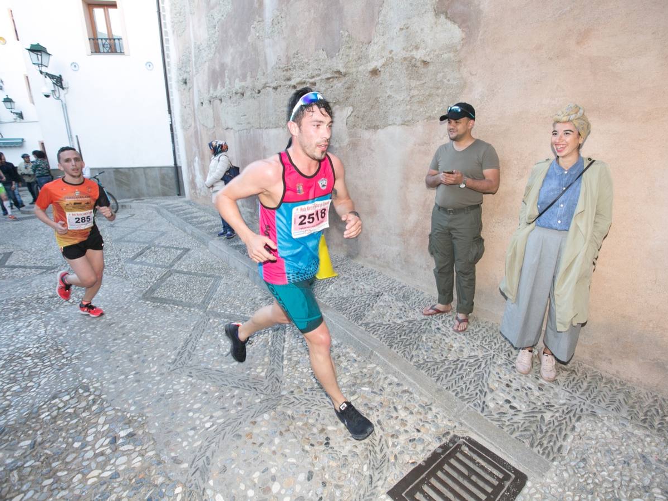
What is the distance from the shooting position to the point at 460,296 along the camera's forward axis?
338cm

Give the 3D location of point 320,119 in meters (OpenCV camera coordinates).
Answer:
(-0.08, -0.78, 2.04)

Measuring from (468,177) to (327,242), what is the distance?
10.8 ft

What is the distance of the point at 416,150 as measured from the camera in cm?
393

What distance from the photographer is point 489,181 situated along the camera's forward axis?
292 cm

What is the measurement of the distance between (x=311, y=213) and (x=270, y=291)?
0.60m

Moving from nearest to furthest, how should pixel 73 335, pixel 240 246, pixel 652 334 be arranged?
1. pixel 652 334
2. pixel 73 335
3. pixel 240 246

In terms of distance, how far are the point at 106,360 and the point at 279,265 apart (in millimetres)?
2123

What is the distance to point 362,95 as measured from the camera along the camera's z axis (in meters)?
4.50

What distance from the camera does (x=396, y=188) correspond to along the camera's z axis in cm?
432

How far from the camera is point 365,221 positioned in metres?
4.97

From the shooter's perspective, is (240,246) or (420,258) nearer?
(420,258)

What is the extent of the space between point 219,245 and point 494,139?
472 cm

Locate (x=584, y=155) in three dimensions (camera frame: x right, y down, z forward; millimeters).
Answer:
(1902, -721, 2531)

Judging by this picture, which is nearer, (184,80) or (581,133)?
(581,133)

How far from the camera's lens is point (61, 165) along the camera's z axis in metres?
3.66

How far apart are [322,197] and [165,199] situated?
11744mm

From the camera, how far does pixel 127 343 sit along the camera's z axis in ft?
11.3

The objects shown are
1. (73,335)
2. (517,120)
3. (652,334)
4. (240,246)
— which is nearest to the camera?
(652,334)

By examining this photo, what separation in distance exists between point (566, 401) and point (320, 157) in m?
2.48

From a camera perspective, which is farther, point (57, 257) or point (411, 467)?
point (57, 257)

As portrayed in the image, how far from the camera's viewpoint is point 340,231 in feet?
18.1

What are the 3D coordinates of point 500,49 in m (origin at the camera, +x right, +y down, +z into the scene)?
(1.46, -1.76, 2.94)
